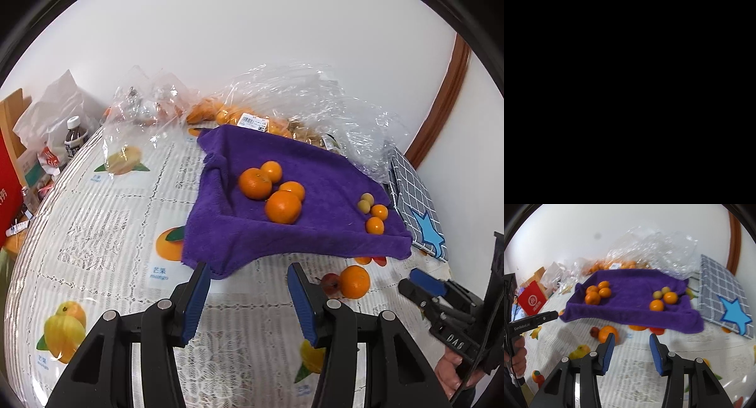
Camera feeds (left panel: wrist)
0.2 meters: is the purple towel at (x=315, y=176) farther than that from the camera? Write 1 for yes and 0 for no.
1

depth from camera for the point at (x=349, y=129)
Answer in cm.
Its depth is about 37.0 centimeters.

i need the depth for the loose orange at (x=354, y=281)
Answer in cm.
Maybe 18.1 centimeters.

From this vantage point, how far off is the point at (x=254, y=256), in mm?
That's 198 millimeters.

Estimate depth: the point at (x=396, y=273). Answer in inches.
I'd estimate 9.5 inches.

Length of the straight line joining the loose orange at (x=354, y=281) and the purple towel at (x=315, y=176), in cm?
21.2 centimeters

